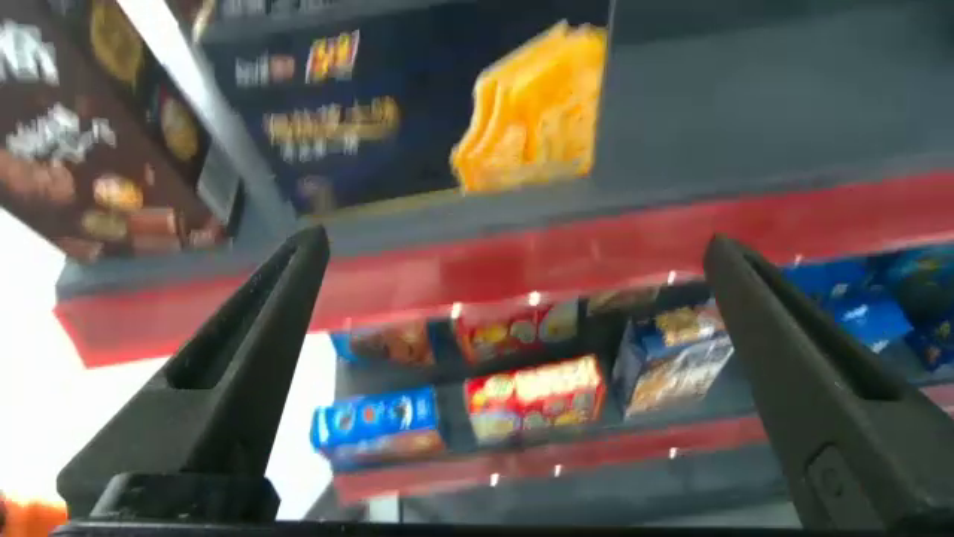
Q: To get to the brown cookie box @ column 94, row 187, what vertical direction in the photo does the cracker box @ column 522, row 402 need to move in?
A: up
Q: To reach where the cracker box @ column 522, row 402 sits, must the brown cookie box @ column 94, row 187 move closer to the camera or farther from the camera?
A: farther
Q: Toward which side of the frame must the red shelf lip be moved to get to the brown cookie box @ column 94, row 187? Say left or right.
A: left
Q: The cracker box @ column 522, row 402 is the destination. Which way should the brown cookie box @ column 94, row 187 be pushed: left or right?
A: right
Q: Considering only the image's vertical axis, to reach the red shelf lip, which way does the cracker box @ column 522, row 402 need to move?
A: up
